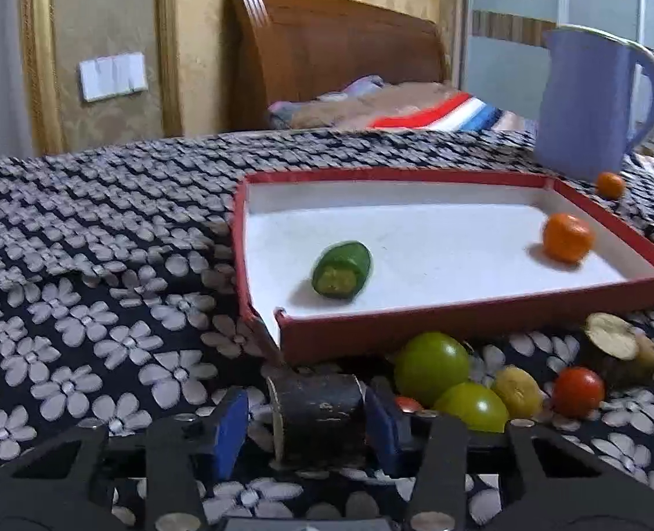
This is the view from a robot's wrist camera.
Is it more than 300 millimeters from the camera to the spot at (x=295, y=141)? yep
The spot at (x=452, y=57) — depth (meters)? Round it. approximately 2.87 meters
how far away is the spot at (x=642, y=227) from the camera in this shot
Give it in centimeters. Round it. approximately 38 centimeters
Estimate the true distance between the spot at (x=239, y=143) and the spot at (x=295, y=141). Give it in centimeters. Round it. approximately 8 centimeters
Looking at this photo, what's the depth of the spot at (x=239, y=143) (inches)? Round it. approximately 23 inches
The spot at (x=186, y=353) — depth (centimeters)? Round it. approximately 21 centimeters
